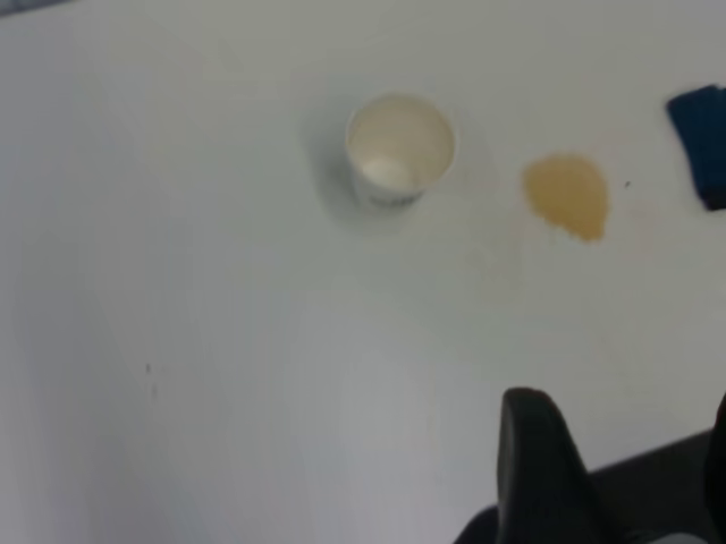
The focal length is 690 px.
Width of the stain at <565, 187> greater than 20 centimetres?
A. No
B. Yes
A. No
Not the pixel distance, the real one: how far is the stain at <565, 187> from the white paper cup at <399, 138>?
A. 34.7 centimetres
B. 145.1 centimetres
C. 70.9 centimetres
D. 16.9 centimetres
D. 16.9 centimetres
